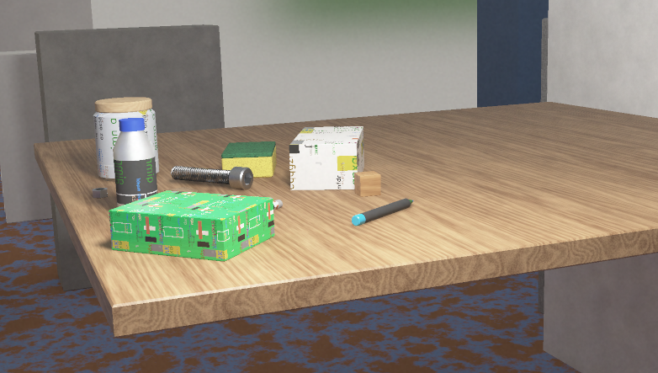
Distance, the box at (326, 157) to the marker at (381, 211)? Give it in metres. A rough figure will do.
0.2
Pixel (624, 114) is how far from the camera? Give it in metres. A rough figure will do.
1.9
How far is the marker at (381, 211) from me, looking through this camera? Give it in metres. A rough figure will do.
1.0
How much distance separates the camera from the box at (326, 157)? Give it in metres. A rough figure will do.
1.2
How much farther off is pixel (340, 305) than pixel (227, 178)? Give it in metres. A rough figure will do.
1.4
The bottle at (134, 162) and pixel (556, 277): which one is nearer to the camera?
bottle at (134, 162)
